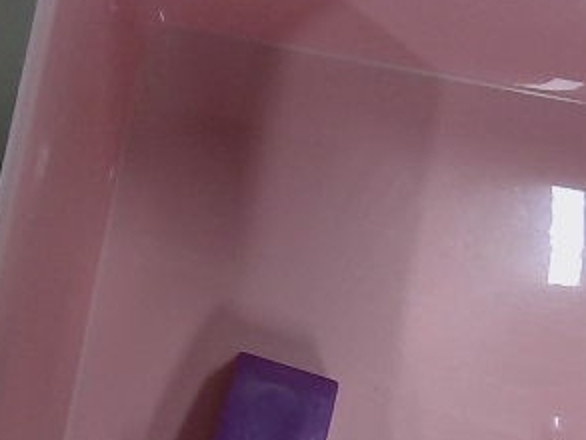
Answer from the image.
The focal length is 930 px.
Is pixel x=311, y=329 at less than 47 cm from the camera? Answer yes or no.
yes
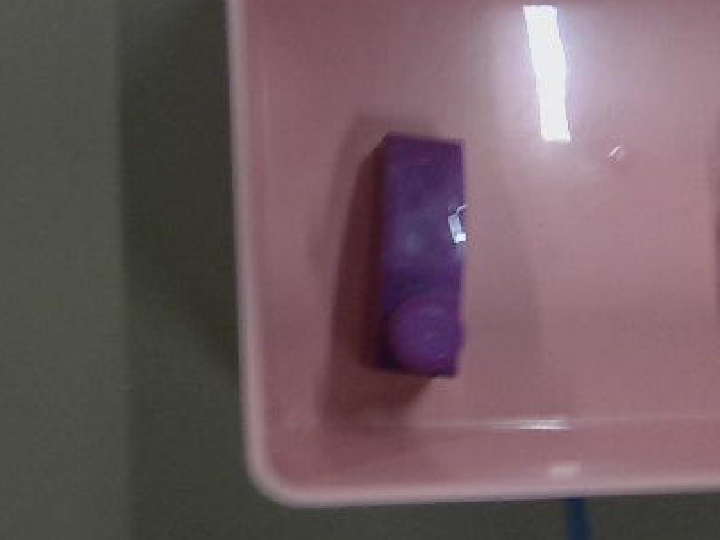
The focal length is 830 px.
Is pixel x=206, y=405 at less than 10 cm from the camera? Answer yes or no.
no
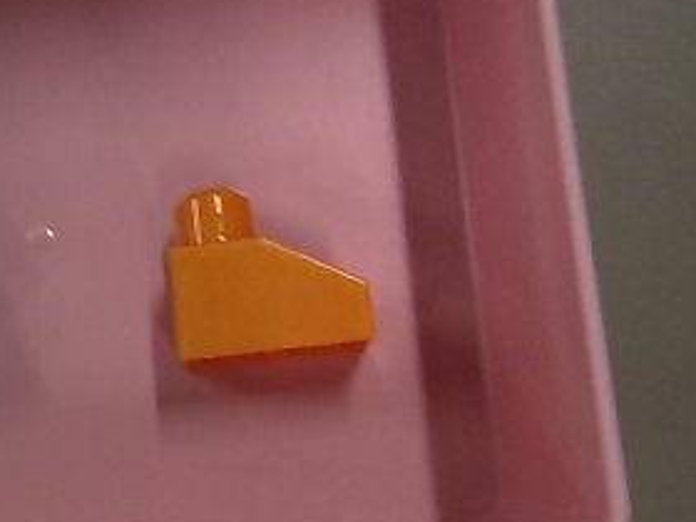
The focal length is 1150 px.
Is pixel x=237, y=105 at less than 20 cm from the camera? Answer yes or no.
no
